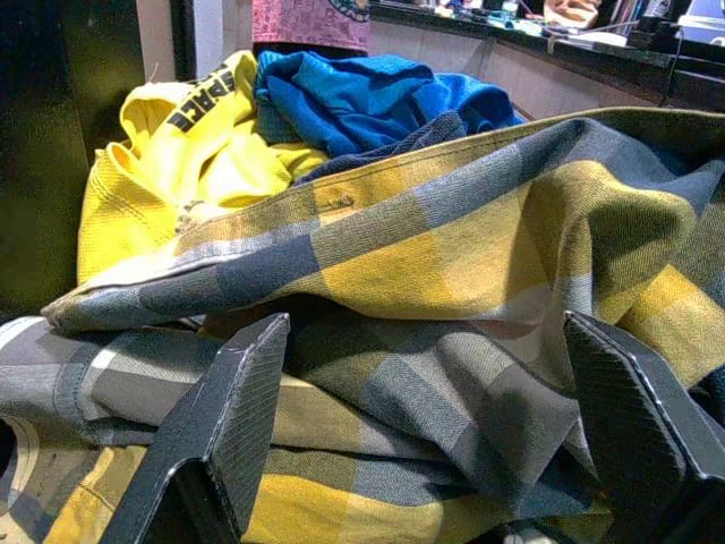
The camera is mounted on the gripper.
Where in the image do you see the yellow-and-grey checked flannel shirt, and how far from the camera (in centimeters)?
[454, 272], 14 cm

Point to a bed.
not in the image

